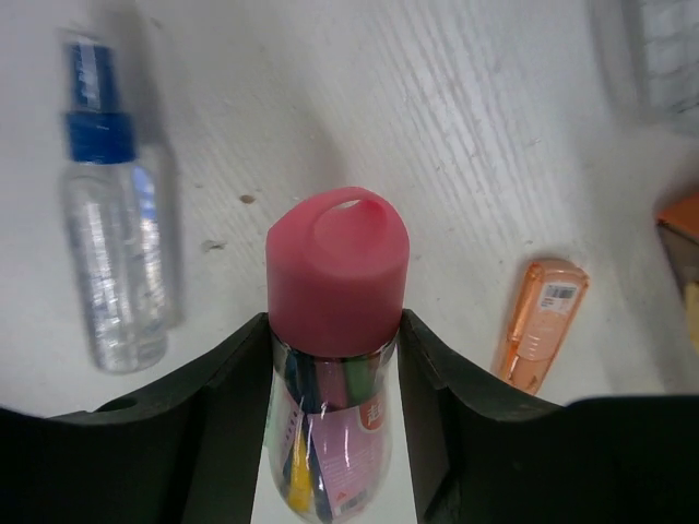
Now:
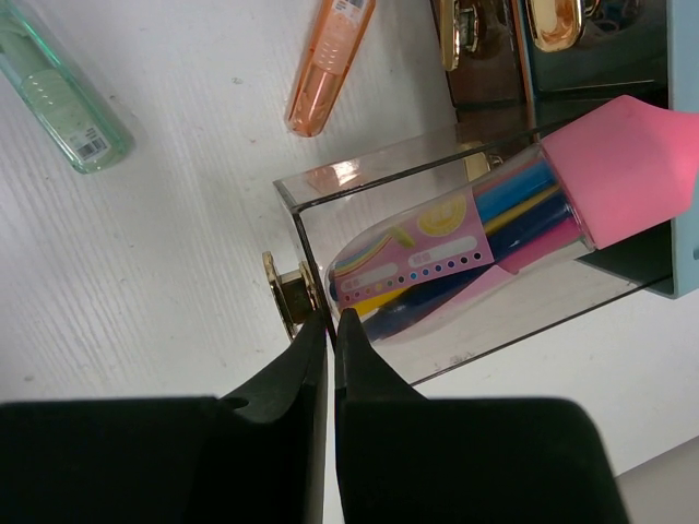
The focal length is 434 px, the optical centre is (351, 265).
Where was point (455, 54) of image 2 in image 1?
out of view
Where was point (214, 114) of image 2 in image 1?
hidden
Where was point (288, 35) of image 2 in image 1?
[484, 322]
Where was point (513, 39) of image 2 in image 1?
out of view
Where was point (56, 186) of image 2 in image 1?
hidden
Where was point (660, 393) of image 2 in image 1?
out of view
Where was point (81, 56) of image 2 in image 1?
hidden
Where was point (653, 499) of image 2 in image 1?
out of view
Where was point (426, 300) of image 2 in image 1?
moved
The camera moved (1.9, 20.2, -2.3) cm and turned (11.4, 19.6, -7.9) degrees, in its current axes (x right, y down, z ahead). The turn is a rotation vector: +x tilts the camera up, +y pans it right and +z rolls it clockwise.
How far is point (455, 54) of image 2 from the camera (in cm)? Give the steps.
Match in image 1: out of view, so can't triangulate
Depth by eye ≈ 22.4 cm
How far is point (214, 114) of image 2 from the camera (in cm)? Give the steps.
Match in image 1: hidden, so can't triangulate
Depth by eye ≈ 23.7 cm
